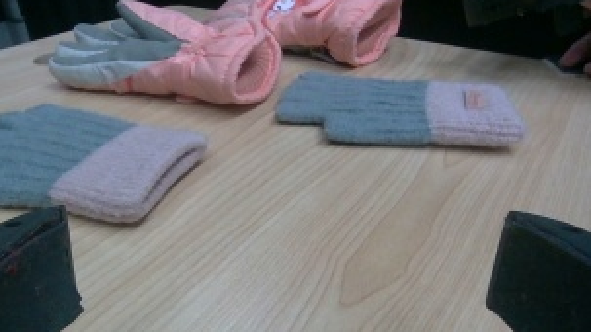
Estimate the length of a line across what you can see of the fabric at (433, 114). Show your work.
True size ~ 15.3 cm
Edge pixels: (277, 104), (521, 120)
Size in pixels = sqrt((521 - 277)**2 + (120 - 104)**2) = 245 px
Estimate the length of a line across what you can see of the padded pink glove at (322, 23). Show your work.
True size ~ 18.4 cm
Edge pixels: (211, 16), (396, 29)
Size in pixels = sqrt((396 - 211)**2 + (29 - 16)**2) = 185 px
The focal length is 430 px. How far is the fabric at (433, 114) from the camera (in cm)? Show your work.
Distance = focal length * true size / size in pixels = 430 * 15.3 / 245 = 26.9 cm
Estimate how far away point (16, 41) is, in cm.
154.0
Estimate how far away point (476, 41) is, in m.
0.451
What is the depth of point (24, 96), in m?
0.354
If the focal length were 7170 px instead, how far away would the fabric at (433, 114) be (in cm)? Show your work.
Distance = focal length * true size / size in pixels = 7170 * 15.3 / 245 = 447.8 cm
